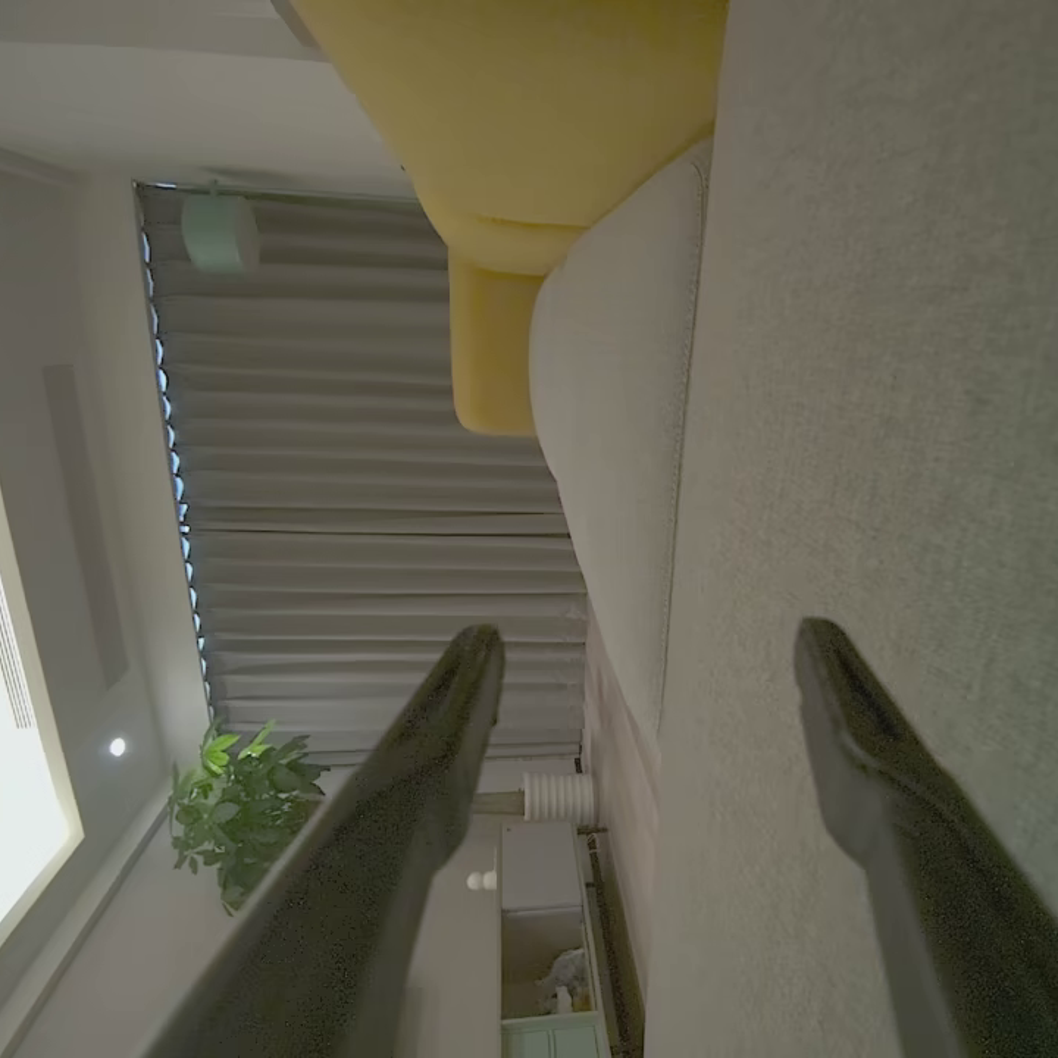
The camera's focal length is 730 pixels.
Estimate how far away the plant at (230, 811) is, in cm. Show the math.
Actual size ≈ 68.4 cm
Edges: (188, 868), (282, 742)
Apparent size = √((282 − 188)² + (868 − 742)²) = 157 px
Distance = focal length × actual size / apparent size = 730 × 68.4 / 157 = 318.0 cm
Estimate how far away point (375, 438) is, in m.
3.535
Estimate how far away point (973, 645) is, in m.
0.148
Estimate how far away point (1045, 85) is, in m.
0.128
